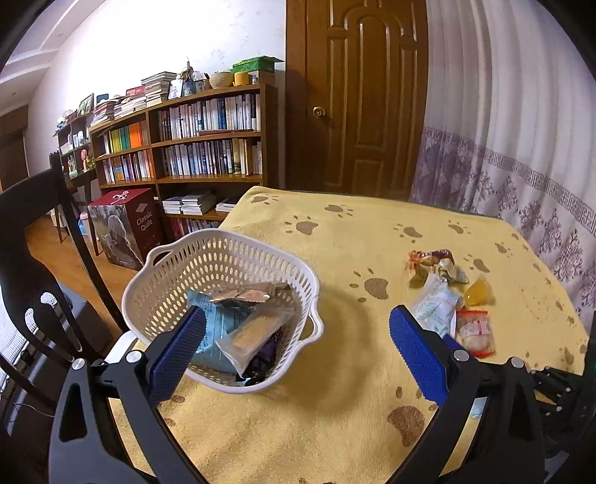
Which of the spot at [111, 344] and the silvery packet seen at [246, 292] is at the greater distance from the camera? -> spot at [111, 344]
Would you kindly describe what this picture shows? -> The picture shows a gripper with blue pads over a table with a yellow paw-print cloth, where a white plastic basket holds some packets and a few more small wrapped items lie to the right, with bookshelves, a wooden door and a patterned curtain behind.
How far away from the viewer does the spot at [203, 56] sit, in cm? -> 104.4
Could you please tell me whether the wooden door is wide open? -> No, the wooden door is closed.
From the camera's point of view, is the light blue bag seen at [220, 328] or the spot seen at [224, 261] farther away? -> spot seen at [224, 261]
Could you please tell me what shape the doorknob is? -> The doorknob is round.
